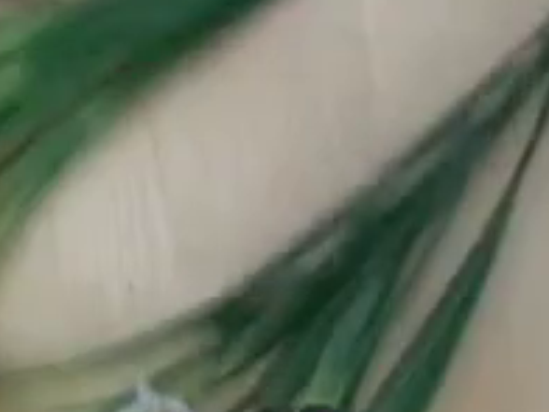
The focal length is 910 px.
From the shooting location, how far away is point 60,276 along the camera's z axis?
25.2cm

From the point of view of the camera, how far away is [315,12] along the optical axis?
0.257m

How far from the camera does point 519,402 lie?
22.9 centimetres

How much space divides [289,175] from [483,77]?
0.056 m

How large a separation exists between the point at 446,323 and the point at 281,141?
0.066 metres

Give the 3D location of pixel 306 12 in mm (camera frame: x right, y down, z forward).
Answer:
(8, -52, 257)

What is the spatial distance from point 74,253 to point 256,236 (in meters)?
0.052

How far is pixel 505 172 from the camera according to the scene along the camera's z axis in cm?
24.1

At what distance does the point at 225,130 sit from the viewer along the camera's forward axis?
0.833 ft

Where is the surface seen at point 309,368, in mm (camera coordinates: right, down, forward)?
(9, 42, 234)

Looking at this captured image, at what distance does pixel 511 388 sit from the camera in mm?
230

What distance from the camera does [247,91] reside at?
0.255m

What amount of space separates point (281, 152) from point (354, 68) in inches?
1.17

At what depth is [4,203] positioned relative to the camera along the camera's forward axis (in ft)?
0.837

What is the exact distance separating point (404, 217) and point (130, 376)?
0.085 metres

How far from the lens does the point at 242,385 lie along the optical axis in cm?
23.7

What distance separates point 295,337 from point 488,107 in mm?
78

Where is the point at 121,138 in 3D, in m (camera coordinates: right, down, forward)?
(-0.044, -0.019, 0.258)
